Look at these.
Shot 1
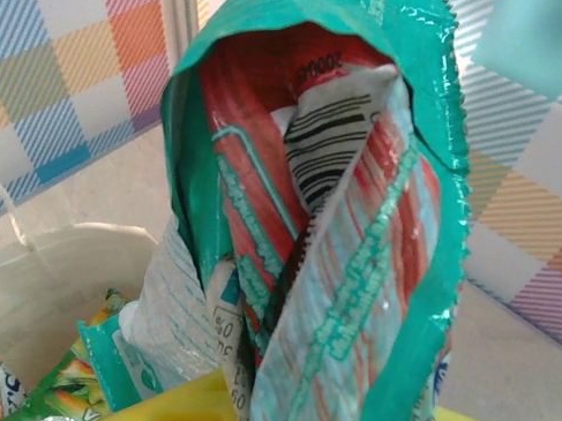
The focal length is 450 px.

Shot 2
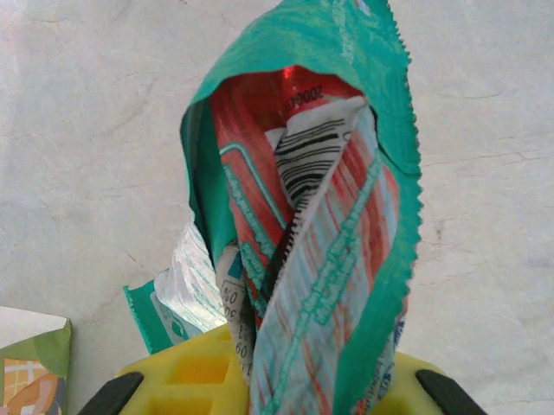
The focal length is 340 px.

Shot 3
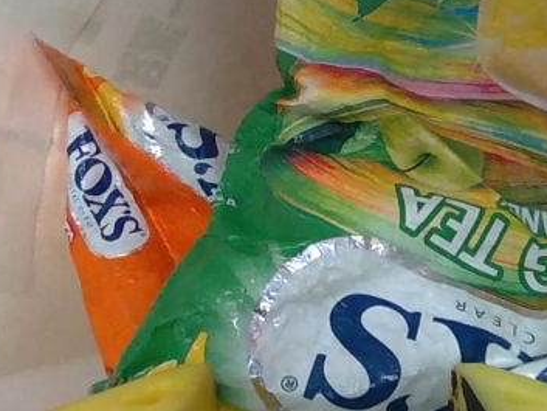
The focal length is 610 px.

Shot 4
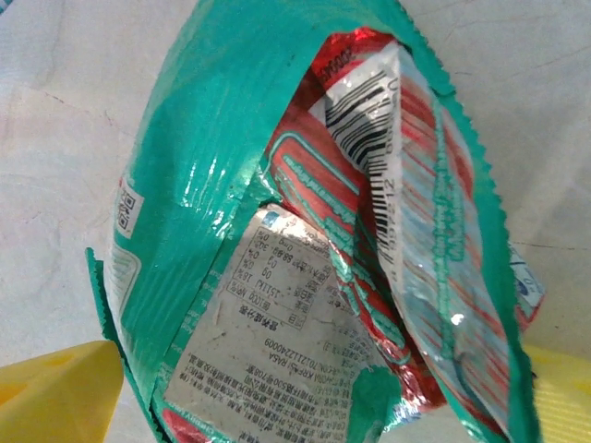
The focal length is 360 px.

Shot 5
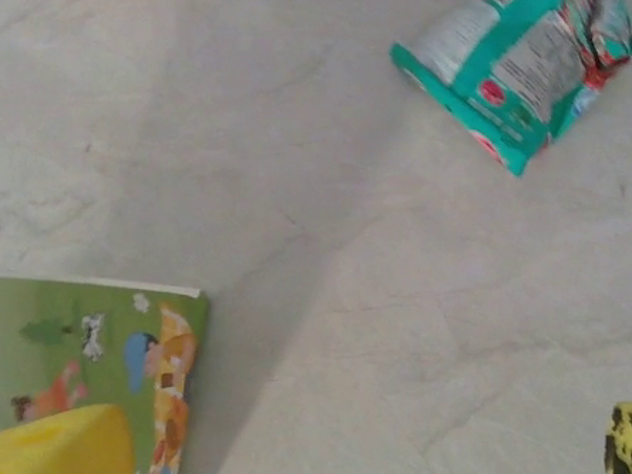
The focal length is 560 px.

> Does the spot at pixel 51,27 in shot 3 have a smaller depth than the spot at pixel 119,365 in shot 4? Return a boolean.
False
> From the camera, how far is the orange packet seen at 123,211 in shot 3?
143 mm
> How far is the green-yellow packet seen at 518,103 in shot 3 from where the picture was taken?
102 mm
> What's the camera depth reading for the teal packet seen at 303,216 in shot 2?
57 mm
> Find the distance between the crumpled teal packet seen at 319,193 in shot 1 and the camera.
61 mm
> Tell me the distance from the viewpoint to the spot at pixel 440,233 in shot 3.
96 mm
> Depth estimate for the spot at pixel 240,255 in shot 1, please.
61 mm
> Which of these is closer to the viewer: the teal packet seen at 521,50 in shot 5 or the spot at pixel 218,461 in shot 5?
The teal packet seen at 521,50 in shot 5
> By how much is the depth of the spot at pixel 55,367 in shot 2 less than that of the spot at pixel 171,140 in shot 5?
202 mm
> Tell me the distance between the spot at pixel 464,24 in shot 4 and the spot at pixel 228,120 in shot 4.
63 mm
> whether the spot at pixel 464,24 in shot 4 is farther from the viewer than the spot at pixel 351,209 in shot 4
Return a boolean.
True
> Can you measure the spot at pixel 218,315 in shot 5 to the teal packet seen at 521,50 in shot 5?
281 mm
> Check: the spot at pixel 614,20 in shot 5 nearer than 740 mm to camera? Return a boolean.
True
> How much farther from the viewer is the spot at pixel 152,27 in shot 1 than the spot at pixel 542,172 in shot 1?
232 mm
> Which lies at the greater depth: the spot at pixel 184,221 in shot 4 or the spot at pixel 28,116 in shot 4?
The spot at pixel 28,116 in shot 4
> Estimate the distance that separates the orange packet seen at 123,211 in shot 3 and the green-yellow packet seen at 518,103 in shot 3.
89 mm
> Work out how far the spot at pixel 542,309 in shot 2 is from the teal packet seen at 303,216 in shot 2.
202 mm
